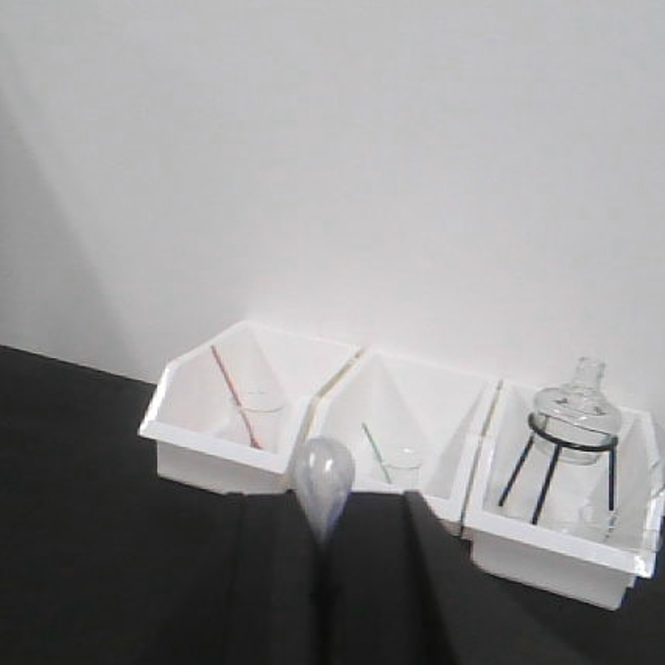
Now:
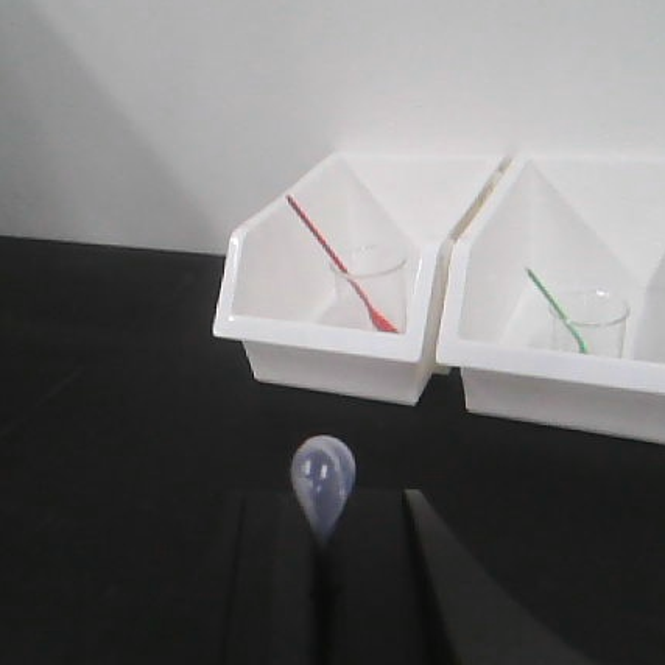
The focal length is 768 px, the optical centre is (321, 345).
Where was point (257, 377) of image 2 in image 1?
[159, 473]
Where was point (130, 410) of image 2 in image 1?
[60, 480]
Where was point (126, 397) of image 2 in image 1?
[58, 471]
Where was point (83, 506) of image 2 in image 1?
[26, 540]
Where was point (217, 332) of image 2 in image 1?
[141, 432]
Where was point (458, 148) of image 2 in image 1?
[330, 336]
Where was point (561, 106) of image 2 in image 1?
[400, 323]
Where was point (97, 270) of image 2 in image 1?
[30, 371]
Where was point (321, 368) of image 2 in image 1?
[212, 470]
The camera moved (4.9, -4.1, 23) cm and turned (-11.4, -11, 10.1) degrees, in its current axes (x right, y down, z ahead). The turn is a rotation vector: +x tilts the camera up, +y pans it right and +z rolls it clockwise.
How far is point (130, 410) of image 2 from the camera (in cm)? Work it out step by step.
Same point in image 1: (60, 480)
Lens distortion: small
Without the rotation = (60, 480) rotated by (11.4, 11, -10.1) degrees = (232, 352)
Shift in x = 232 - 130 = 102 px
Pixels from centre = 232 - 321 = -89 px
Depth = (focal length × move right - pixels from centre × move ahead) / shift = (768 × 4.9 - (-89) × 23) / 102 = (3763.2 - (-2047)) / 102 = 5810.2 / 102 = 57.0 cm
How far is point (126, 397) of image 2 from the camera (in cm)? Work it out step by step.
Same point in image 1: (58, 471)
Lens distortion: small
Without the rotation = (58, 471) rotated by (11.4, 11, -10.1) degrees = (228, 344)
Shift in x = 228 - 126 = 102 px
Pixels from centre = 228 - 321 = -93 px
Depth = (focal length × move right - pixels from centre × move ahead) / shift = (768 × 4.9 - (-93) × 23) / 102 = (3763.2 - (-2139)) / 102 = 5902.2 / 102 = 57.9 cm
